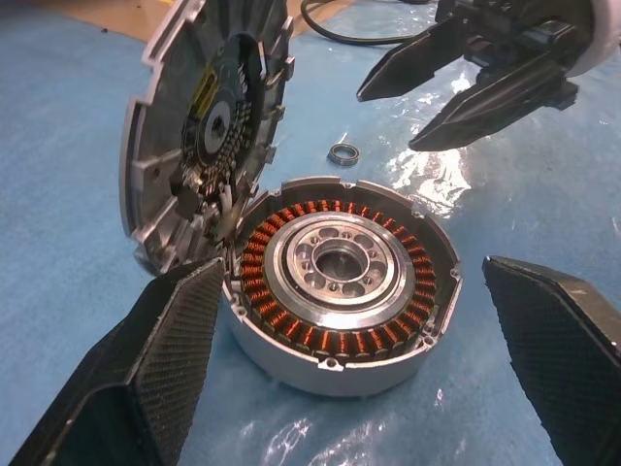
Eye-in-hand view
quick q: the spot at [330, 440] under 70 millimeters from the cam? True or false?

false

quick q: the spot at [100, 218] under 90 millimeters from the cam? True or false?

false

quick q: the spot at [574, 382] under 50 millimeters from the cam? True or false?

false

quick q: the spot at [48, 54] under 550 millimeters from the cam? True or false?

true

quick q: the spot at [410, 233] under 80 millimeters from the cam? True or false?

false

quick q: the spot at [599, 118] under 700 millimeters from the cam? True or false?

true

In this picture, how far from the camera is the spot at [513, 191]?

I'd estimate 233 millimeters.

